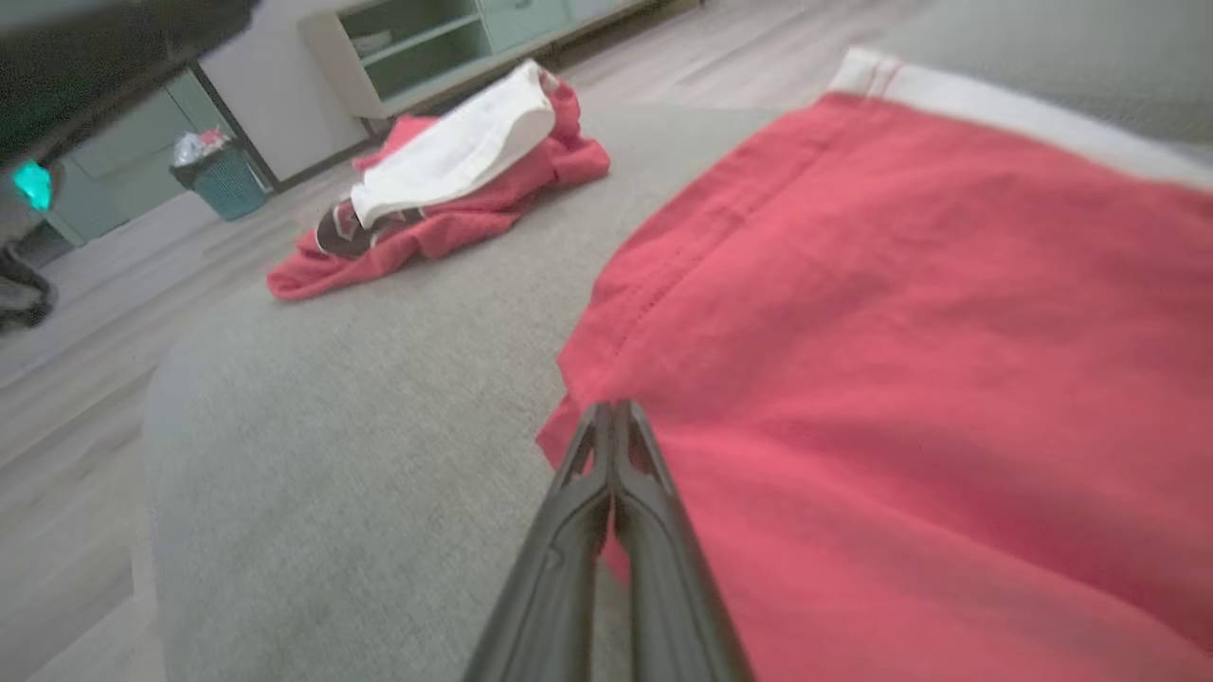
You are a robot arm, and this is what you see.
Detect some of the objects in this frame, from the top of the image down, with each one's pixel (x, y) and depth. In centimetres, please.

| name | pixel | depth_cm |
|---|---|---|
| white cabinet | [434, 48] | 184.8 |
| white cloth | [478, 140] | 26.8 |
| red cloth | [565, 158] | 28.2 |
| blue trash bin | [225, 179] | 171.8 |
| red cloth | [929, 398] | 8.7 |

